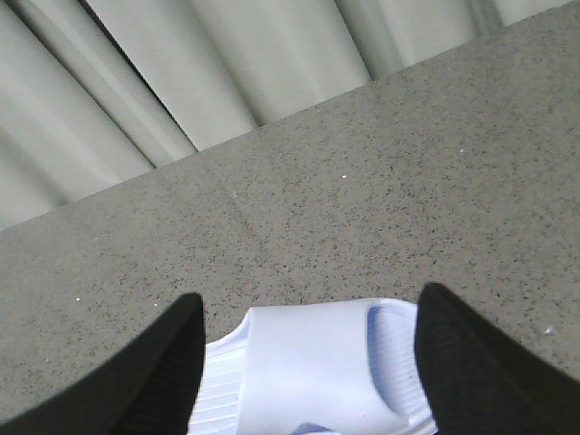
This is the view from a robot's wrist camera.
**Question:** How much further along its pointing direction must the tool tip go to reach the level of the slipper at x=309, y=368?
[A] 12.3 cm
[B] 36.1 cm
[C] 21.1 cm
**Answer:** A

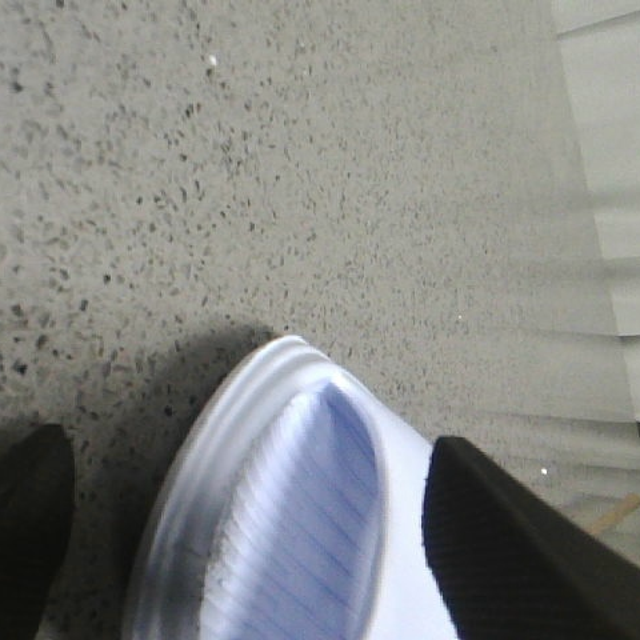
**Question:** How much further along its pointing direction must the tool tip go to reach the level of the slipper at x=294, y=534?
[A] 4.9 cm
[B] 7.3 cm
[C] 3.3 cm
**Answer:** C

